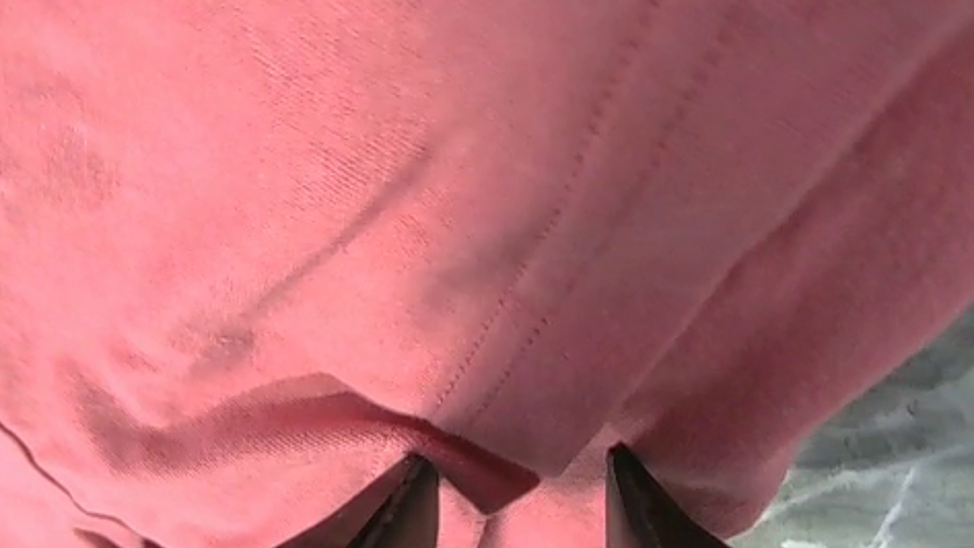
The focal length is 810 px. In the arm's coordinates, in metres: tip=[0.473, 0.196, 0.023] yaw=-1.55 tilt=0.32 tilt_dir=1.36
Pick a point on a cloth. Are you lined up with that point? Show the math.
Cloth: at (281, 186)
Where the gripper would land: (519, 467)
Offset right in the picture: about -0.035 m
Offset up in the picture: about 0.054 m
Picture right, in the arm's axes = (cos(yaw), sin(yaw)) = (cos(-1.55), sin(-1.55)) = (0.021, -1.000)
Picture up, in the arm's axes = (-sin(yaw), cos(yaw)) = (1.000, 0.021)
Move = offset right * picture right + offset up * picture up = -0.035 * (0.021, -1.000) + 0.054 * (1.000, 0.021) = (0.053, 0.036) m
New position = tip + move = (0.473, 0.196) + (0.053, 0.036) = (0.526, 0.232) m
Distance to move = sqrt(0.053^2 + 0.036^2) = 0.064 m
Lined up (within 0.02 m)? 0.064 >= 0.02, so no
